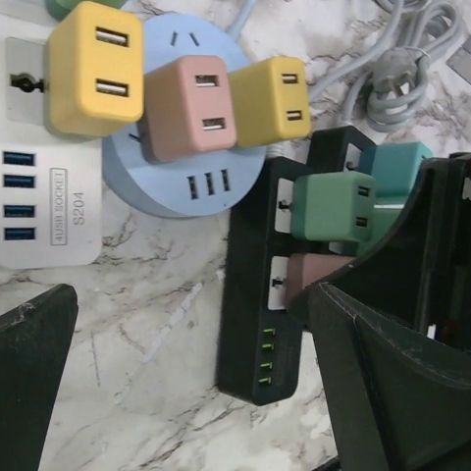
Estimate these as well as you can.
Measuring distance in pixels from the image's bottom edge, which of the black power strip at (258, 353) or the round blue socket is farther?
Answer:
the round blue socket
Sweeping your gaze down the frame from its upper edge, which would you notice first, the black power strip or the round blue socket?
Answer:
the round blue socket
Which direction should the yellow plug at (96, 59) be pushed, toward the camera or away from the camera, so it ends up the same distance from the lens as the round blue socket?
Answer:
away from the camera
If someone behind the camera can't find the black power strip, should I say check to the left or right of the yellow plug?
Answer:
right
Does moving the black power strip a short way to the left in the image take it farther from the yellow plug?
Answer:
no
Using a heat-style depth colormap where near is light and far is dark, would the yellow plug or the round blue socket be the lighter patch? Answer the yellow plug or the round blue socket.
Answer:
the yellow plug
